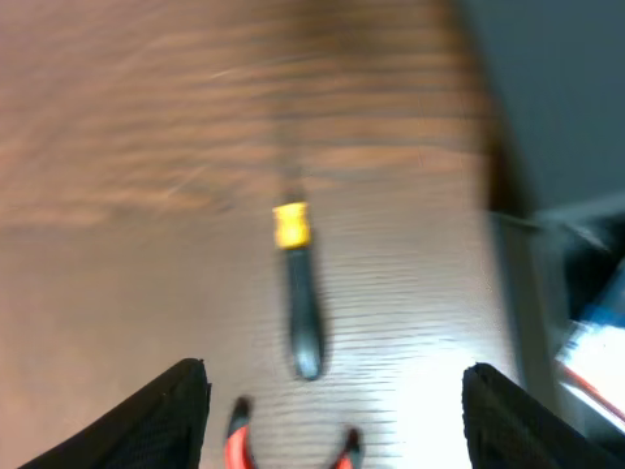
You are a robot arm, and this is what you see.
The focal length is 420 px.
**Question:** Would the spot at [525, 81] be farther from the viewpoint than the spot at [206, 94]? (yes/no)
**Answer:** no

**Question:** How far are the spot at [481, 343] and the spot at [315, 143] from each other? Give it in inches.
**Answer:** 5.9 in

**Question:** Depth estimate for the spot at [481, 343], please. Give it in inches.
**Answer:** 9.4 in

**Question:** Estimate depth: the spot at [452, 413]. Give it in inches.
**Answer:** 9.7 in

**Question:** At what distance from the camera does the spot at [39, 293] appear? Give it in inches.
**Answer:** 10.8 in

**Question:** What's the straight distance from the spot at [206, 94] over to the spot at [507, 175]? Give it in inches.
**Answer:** 6.9 in

